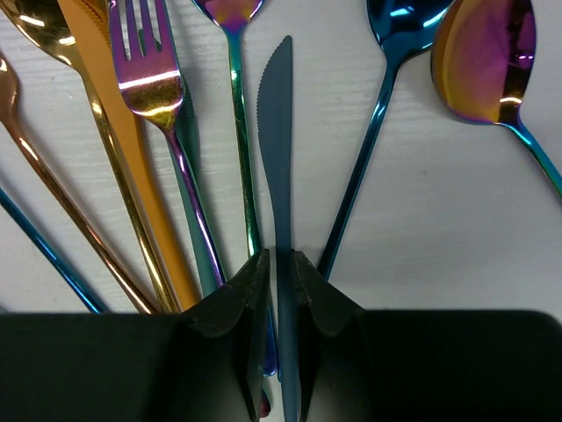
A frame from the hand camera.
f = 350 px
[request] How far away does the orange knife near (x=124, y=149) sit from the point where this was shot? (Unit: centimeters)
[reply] 14.4 cm
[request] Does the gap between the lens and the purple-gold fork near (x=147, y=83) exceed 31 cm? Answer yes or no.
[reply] no
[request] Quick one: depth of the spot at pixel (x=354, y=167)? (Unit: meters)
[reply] 0.144 m
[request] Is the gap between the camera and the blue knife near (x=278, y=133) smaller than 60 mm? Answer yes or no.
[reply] no
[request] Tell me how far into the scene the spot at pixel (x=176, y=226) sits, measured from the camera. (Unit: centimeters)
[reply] 15.4 cm
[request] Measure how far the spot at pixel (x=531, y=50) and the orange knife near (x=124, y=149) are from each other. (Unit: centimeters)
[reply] 15.5 cm
